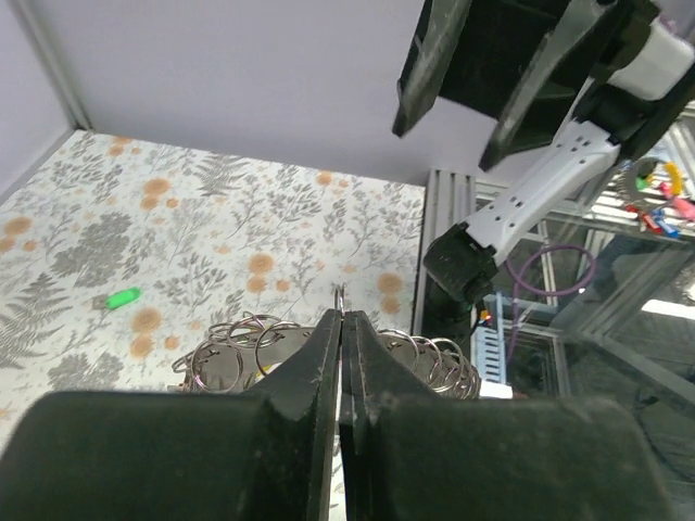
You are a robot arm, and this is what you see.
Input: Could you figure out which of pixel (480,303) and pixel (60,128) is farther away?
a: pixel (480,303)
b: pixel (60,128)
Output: b
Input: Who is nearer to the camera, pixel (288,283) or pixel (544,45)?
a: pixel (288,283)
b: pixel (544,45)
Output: b
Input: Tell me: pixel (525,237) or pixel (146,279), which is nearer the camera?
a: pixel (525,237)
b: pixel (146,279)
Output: b
